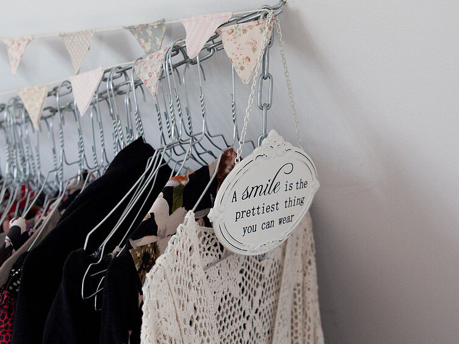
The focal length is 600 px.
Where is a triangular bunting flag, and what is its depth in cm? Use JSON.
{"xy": [245, 45], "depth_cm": 80.1}
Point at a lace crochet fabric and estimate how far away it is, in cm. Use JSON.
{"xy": [233, 326], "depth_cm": 86.0}
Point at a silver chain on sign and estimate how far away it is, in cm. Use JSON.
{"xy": [269, 78], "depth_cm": 82.0}
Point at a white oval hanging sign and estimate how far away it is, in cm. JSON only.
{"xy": [265, 197], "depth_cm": 75.6}
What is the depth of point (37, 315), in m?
0.823
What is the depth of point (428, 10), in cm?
73.7
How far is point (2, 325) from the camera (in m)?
0.841
